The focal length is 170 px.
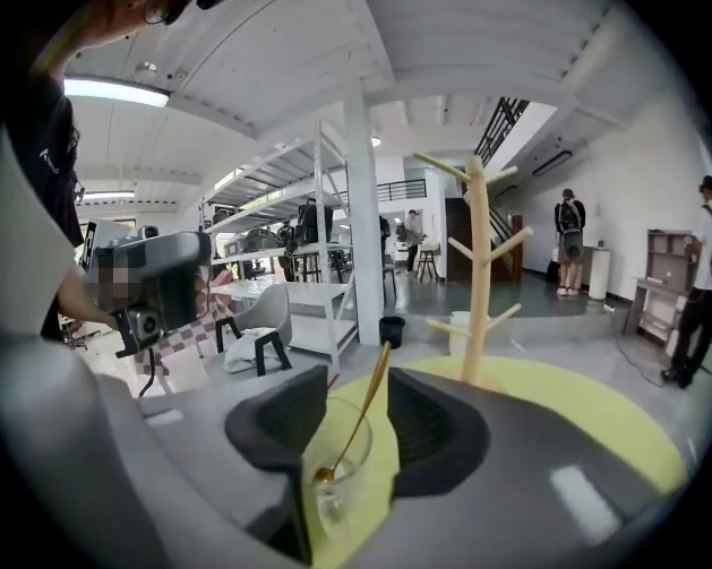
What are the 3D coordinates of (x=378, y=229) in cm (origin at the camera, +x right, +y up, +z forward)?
(24.1, 59.3, 176.1)

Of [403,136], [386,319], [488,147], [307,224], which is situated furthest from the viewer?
[403,136]

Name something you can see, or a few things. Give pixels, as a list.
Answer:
- spoon (372, 389)
- cup (331, 458)

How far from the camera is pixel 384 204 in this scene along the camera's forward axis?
7.273 m

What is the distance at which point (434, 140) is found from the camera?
559.5cm

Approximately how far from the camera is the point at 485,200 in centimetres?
16.0

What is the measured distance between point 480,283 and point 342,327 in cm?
194.7

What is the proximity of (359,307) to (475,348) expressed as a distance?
5.517ft

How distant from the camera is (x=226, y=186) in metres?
1.556

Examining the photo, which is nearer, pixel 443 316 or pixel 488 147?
pixel 443 316

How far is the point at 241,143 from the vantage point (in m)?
1.903

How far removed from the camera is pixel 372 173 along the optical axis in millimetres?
1593

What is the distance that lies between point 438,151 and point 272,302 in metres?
9.001

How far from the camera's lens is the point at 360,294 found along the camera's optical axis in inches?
71.57

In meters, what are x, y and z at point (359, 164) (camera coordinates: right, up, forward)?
(0.031, 1.198, 1.495)

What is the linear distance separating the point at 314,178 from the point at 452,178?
25.736ft

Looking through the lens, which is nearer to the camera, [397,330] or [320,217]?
[320,217]

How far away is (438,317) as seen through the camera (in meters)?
1.715
